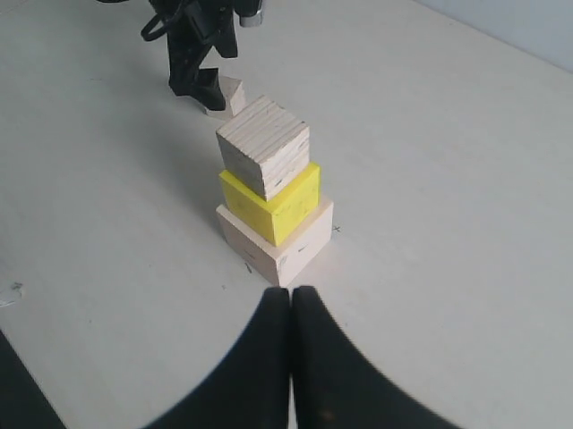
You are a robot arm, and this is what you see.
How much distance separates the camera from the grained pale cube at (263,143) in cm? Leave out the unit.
31.9
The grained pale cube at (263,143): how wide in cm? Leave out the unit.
6.8
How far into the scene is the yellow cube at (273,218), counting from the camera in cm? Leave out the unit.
35.3
